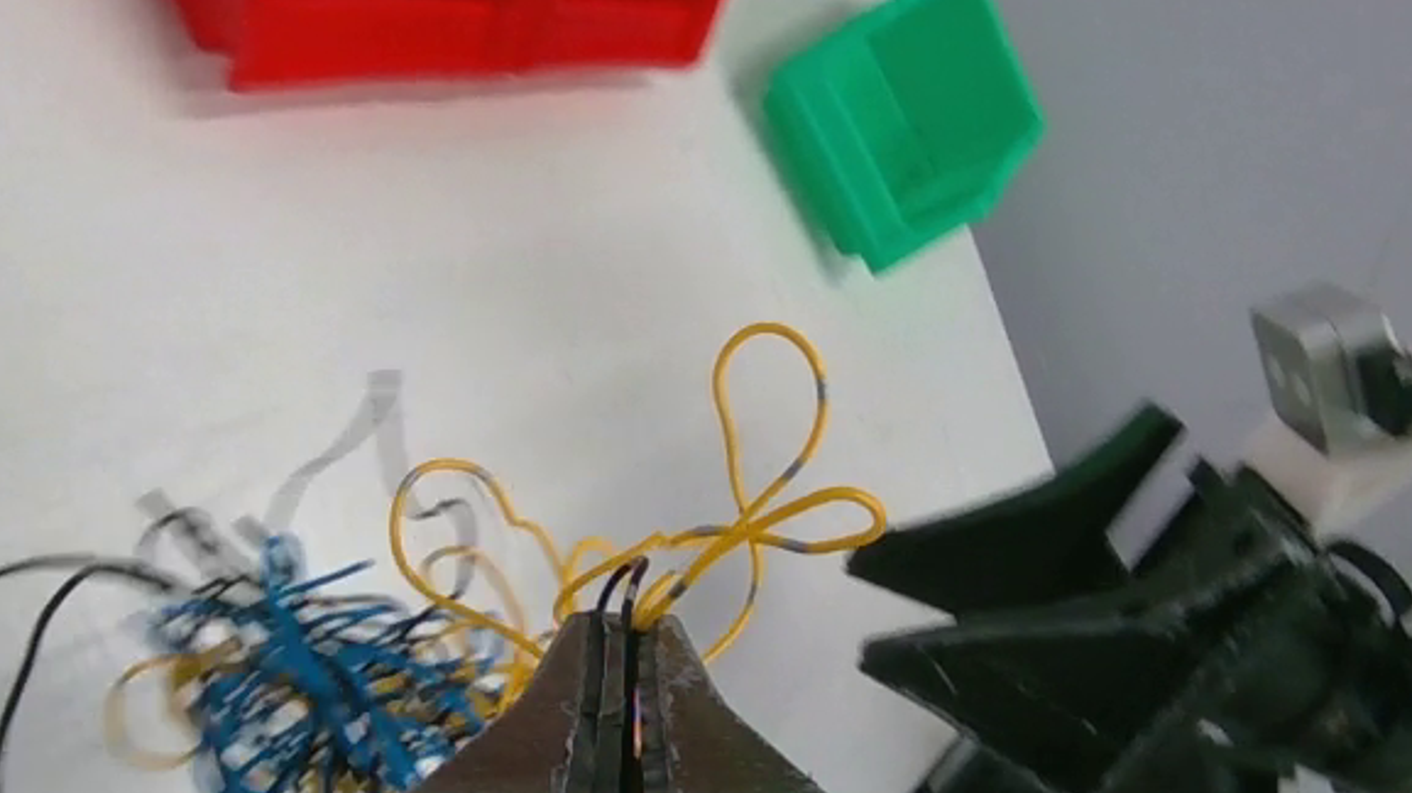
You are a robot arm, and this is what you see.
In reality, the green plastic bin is 121 mm wide.
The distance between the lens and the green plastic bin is 680 mm.
